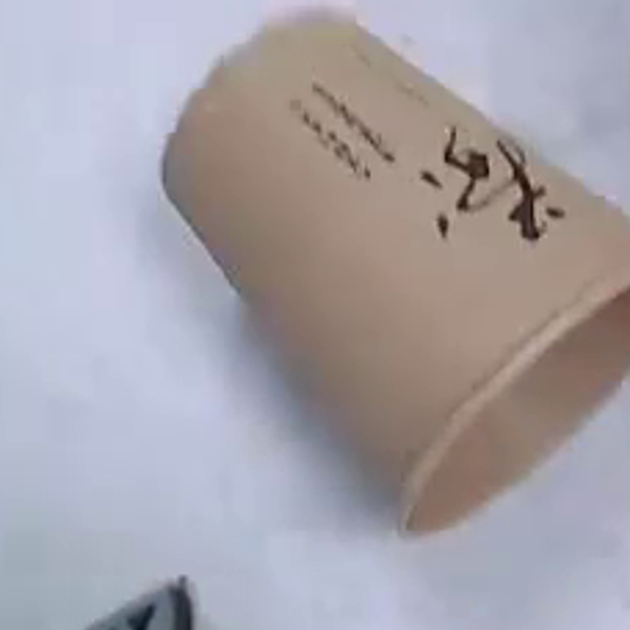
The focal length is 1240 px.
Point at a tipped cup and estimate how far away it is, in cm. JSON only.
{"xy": [421, 274], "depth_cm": 21.0}
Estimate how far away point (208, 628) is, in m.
0.310
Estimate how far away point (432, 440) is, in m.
0.203
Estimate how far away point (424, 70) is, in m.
0.271
